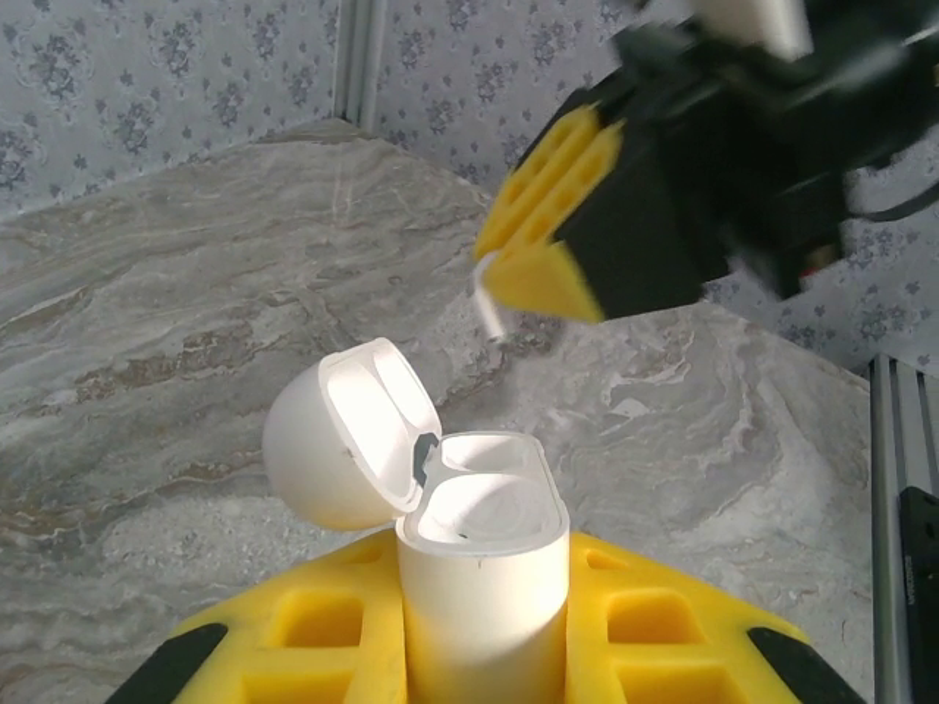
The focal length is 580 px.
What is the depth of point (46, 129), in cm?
47.7
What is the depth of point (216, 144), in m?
0.64
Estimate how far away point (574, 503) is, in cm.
39.2
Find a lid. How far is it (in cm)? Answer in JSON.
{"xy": [349, 426], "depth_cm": 7.1}
